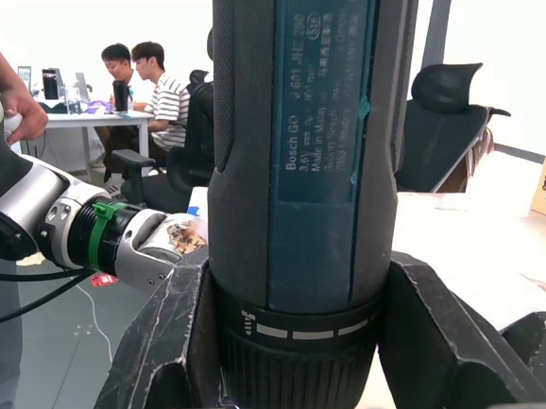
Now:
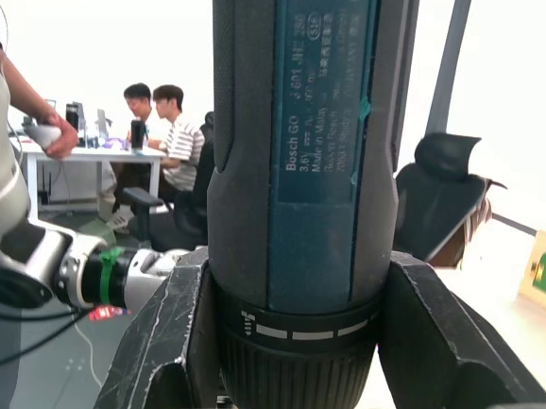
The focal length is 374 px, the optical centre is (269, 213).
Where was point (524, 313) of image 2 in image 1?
[539, 227]
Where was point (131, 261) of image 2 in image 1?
moved
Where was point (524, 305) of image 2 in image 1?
[537, 219]
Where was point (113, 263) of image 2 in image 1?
moved
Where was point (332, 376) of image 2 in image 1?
on the gripper
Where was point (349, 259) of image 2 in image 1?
on the gripper
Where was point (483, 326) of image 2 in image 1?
on the gripper
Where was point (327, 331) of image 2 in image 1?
on the gripper
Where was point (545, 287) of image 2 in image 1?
out of view
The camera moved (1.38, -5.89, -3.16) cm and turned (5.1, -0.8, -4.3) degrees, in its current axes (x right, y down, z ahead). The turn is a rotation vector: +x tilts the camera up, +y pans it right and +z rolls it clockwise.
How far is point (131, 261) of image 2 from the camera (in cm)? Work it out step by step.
Match in image 1: it moved, so can't triangulate
Depth by eye ≈ 36.6 cm
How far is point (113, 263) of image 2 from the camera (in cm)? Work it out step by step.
Match in image 1: it moved, so can't triangulate
Depth by eye ≈ 35.9 cm
